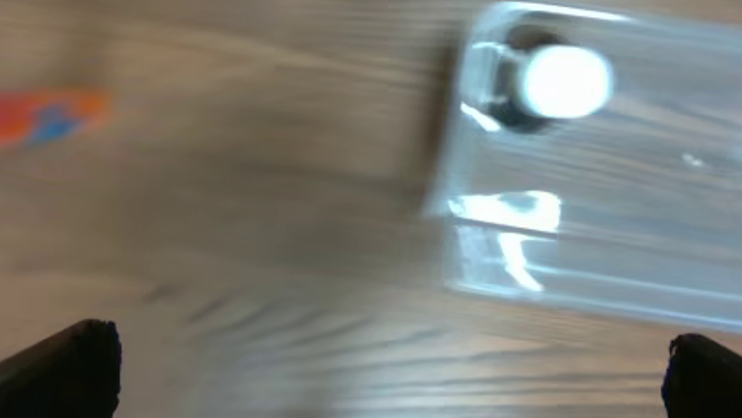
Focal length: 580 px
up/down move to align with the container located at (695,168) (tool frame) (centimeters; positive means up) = -9
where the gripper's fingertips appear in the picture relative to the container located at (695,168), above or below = below
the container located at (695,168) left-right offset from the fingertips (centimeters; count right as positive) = +19
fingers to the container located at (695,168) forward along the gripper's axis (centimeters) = 24
